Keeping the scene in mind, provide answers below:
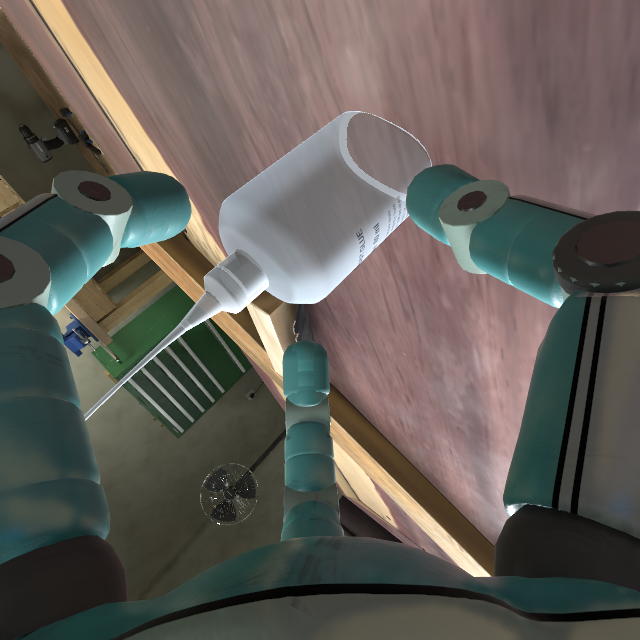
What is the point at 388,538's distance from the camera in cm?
81.7

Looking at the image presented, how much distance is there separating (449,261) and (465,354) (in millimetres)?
66

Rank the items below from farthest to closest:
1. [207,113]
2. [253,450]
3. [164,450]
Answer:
[253,450]
[164,450]
[207,113]

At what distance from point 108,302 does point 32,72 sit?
114.8 cm

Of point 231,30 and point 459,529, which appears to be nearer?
point 231,30

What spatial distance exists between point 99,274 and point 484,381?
2848 mm

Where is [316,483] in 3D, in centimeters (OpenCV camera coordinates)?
(-0.1, 5.4, 13.5)

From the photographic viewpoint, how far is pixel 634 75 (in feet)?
0.330

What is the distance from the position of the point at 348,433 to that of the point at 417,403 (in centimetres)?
12.2

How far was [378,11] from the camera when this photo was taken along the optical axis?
0.133 metres

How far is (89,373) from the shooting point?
2.757 m

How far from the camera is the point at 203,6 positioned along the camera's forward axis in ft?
0.603

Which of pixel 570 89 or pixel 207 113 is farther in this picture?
pixel 207 113

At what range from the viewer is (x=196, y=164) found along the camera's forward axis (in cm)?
29.5

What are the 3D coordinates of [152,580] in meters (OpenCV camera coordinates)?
(-1.463, 2.276, 3.595)

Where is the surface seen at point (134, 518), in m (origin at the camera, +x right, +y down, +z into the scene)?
(-1.488, 1.592, 3.300)

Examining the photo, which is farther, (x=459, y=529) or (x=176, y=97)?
(x=459, y=529)

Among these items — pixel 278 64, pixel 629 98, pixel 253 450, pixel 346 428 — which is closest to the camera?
pixel 629 98

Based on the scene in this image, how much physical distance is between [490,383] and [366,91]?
0.164 m

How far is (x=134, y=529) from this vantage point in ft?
10.920

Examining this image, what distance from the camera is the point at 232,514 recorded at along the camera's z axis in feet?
9.732

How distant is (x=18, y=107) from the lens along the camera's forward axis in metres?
2.148

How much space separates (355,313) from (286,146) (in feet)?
0.393
